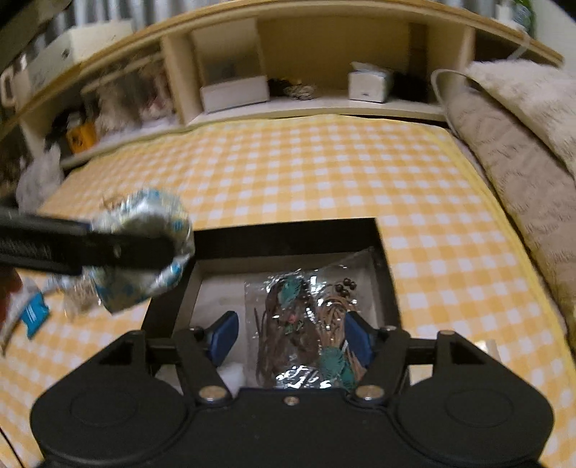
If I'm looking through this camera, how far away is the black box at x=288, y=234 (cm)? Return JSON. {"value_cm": 26.1}
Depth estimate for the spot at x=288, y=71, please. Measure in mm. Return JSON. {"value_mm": 682}
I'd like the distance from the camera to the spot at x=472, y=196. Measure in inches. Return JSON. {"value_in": 13.8}
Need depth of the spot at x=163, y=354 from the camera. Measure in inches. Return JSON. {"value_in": 3.3}
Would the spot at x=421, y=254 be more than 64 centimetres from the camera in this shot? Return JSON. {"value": false}
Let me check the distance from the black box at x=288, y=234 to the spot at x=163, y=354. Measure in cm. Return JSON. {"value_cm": 19.0}
